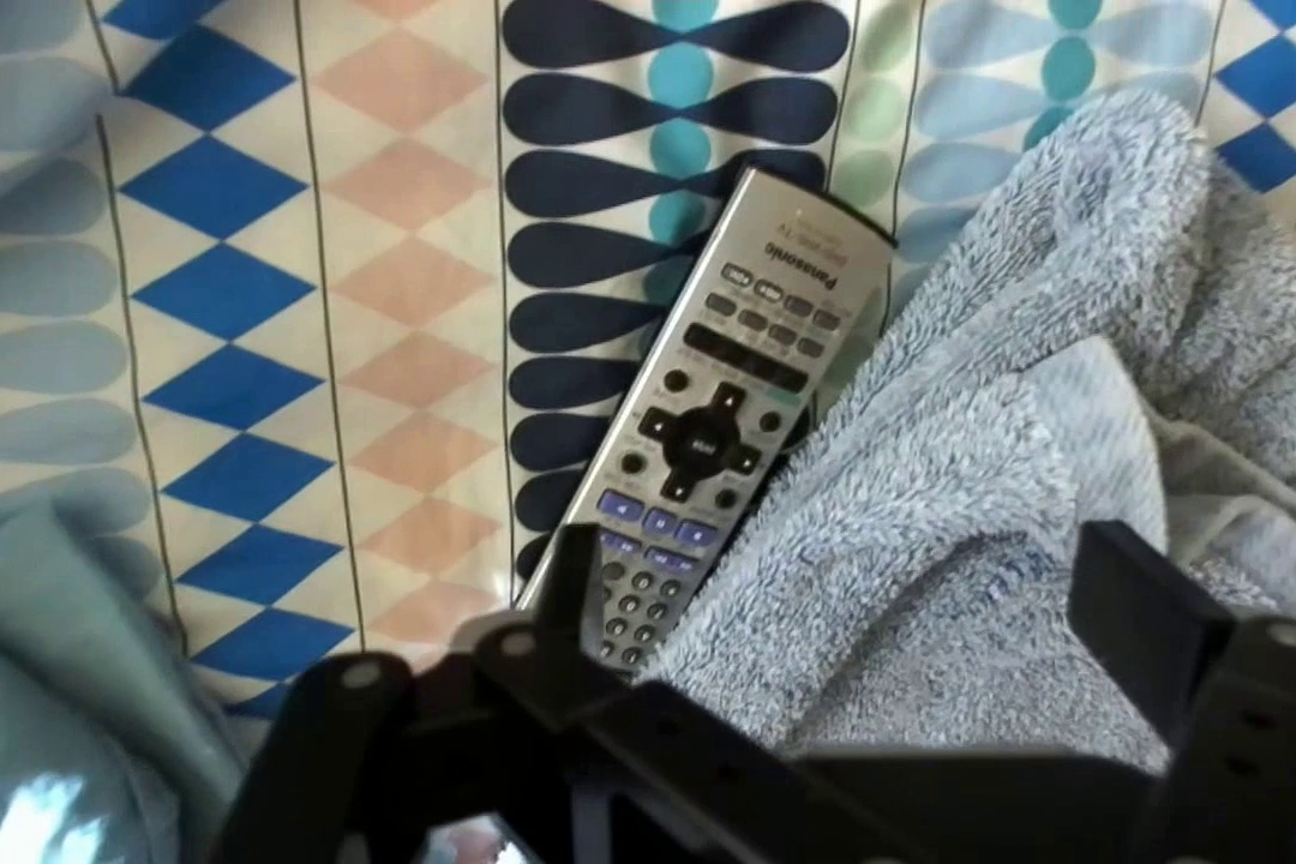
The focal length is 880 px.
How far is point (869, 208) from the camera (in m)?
0.256
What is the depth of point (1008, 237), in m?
0.251
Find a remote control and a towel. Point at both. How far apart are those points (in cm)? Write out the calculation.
Remote control: pixel (785, 280), depth ≈ 24.7 cm
Towel: pixel (1191, 418), depth ≈ 25.1 cm
Gap across the image ≈ 12.2 cm
Depth gap = 25.1 - 24.7 = 0.4 cm
Distance = sqrt(gap across the image^2 + depth gap^2) = sqrt(12.2^2 + 0.4^2) = 12.2 cm
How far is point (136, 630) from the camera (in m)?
0.227
